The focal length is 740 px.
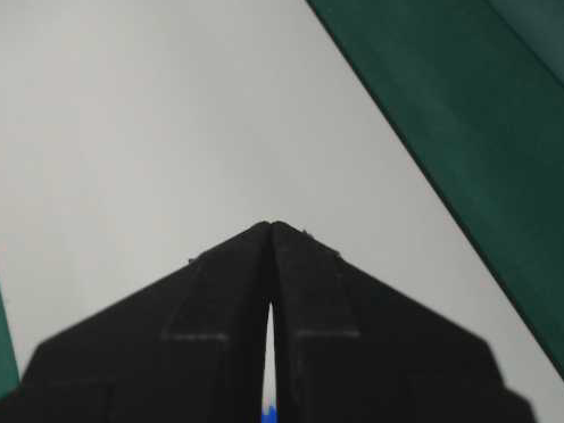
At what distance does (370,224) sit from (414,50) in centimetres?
13.4

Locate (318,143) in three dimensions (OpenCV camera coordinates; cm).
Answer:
(2.0, -3.7, 40.0)

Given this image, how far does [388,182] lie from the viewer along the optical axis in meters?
0.385

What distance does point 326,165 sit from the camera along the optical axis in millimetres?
391

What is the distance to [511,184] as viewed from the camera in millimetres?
388

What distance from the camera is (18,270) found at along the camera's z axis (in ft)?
1.160

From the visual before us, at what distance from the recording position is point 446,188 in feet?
1.268

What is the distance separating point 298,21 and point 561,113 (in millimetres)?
164

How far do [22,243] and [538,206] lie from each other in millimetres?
260

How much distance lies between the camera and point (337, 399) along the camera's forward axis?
0.250ft

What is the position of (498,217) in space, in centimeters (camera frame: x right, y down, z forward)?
(11.0, 0.3, 37.6)

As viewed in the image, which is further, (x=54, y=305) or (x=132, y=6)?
(x=132, y=6)

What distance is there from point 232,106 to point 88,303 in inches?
5.48

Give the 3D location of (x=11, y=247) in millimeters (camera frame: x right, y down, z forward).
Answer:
(-132, 18, 361)

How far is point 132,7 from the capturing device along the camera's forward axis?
46.5cm

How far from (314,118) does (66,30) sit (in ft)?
0.545

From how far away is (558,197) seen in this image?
1.255 feet

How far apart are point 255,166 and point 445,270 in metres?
0.111

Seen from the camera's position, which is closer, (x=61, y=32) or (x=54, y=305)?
(x=54, y=305)

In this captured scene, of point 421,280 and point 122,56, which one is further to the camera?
point 122,56

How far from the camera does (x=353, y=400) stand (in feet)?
0.249
